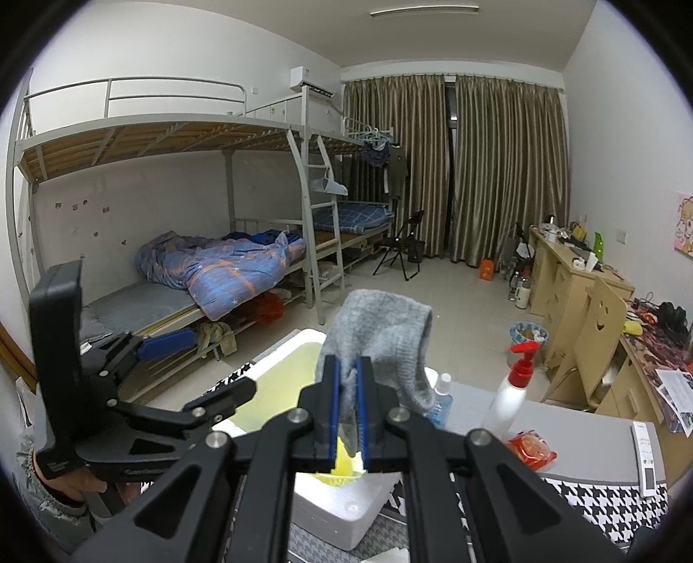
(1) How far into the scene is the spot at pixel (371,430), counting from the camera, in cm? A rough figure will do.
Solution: 7
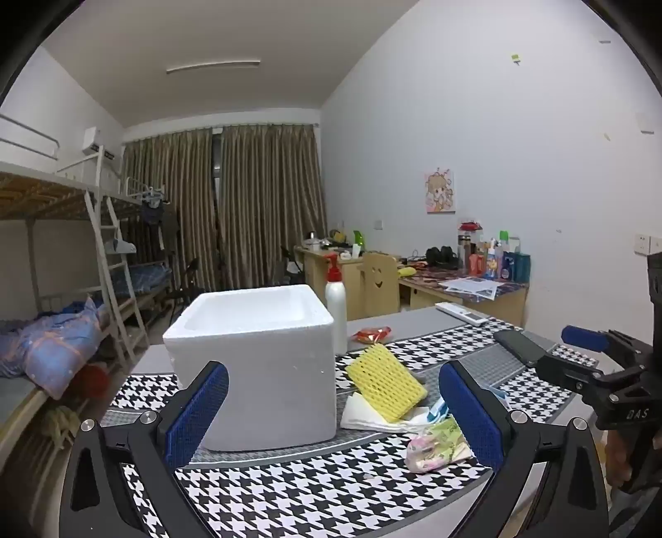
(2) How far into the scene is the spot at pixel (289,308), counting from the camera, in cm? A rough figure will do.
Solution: 39
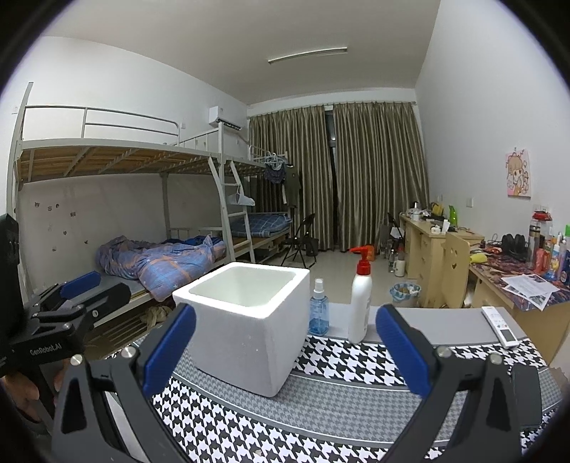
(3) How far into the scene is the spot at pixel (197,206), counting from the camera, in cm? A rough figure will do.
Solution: 304
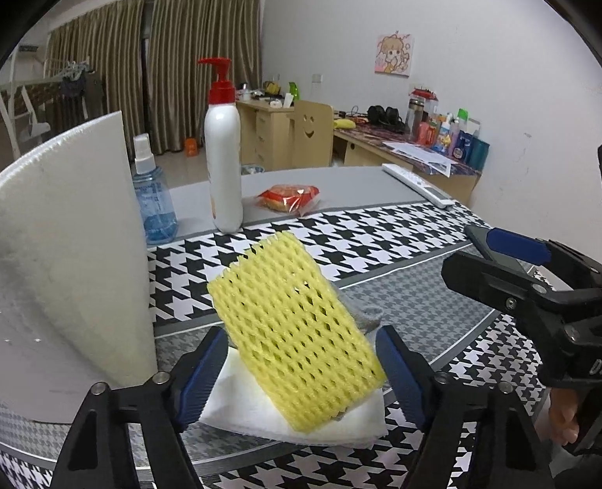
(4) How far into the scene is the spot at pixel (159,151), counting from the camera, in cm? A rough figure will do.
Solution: 293
